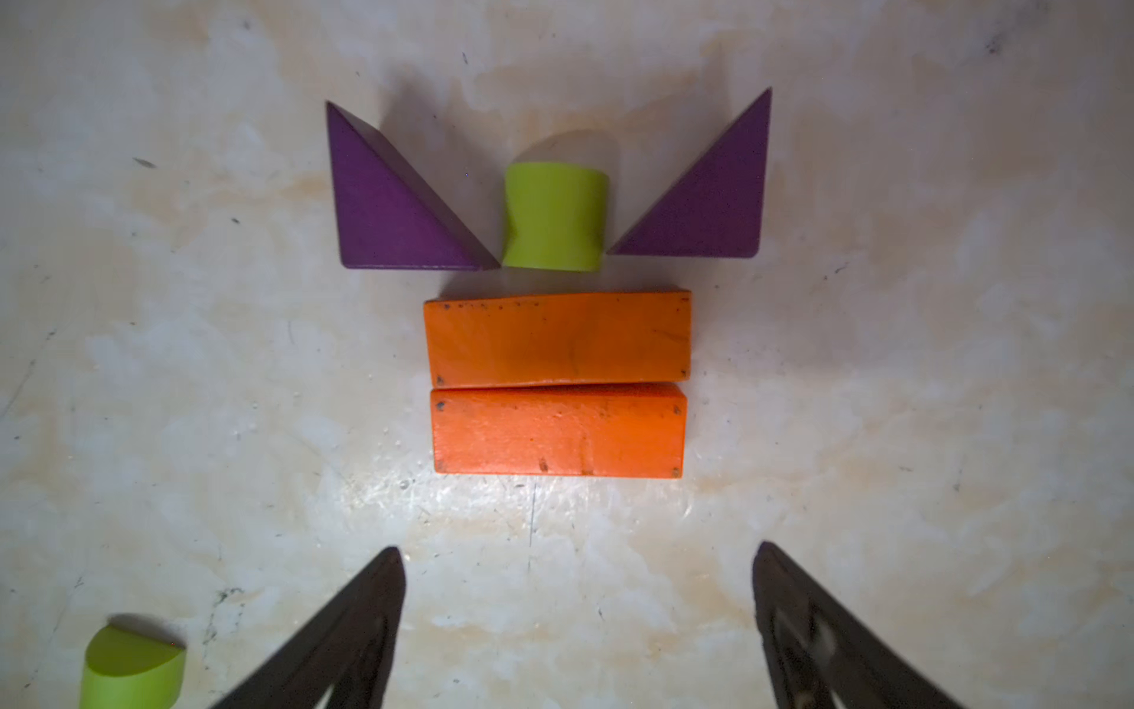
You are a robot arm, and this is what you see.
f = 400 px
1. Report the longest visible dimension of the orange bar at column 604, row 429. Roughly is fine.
4in
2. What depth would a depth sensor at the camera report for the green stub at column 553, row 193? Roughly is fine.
5in
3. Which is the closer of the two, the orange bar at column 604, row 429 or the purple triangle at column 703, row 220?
The purple triangle
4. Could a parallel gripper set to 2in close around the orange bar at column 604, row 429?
Yes
